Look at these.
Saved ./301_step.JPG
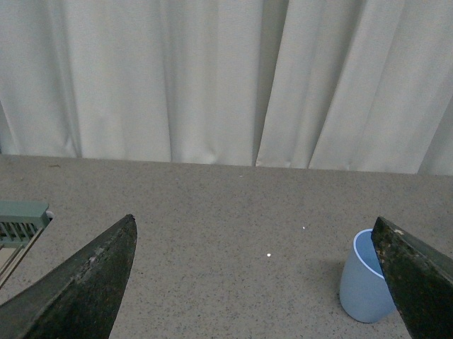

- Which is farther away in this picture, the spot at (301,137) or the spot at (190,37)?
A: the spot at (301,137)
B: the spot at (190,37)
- A
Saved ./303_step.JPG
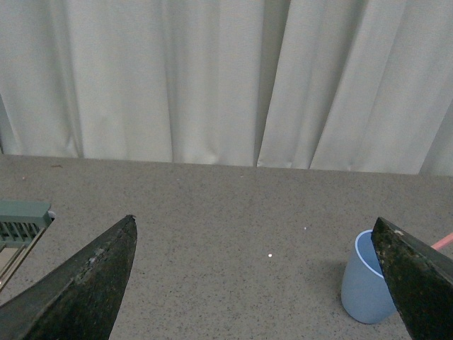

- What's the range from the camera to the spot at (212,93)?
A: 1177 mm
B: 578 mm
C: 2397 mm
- B
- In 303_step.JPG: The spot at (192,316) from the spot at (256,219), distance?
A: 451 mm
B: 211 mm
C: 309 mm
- B
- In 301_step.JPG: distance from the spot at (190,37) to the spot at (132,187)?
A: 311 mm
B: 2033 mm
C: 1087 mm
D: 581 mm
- A
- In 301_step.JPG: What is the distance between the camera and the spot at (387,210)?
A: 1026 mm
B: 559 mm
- B
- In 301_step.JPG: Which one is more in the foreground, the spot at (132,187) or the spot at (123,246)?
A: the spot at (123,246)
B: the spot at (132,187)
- A
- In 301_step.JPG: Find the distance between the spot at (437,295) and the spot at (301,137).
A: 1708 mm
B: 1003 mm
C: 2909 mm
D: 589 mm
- D
